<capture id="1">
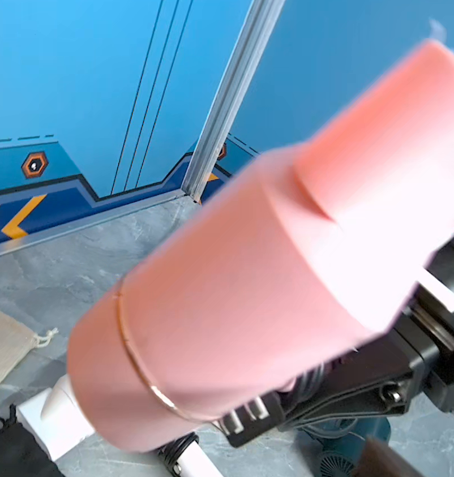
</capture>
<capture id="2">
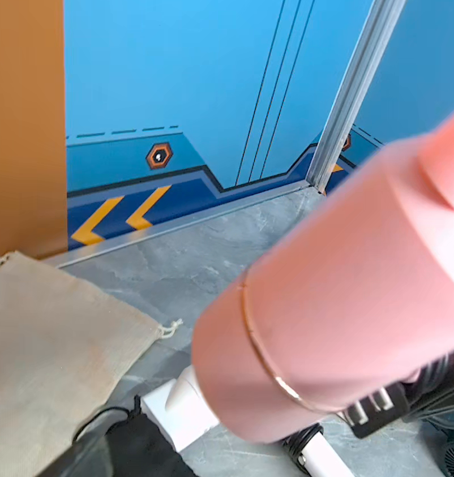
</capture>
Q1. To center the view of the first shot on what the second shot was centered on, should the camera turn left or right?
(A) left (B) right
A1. A

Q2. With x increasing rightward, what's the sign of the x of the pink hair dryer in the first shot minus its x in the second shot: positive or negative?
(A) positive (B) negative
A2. B

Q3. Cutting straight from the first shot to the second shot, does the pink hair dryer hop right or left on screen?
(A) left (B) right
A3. B

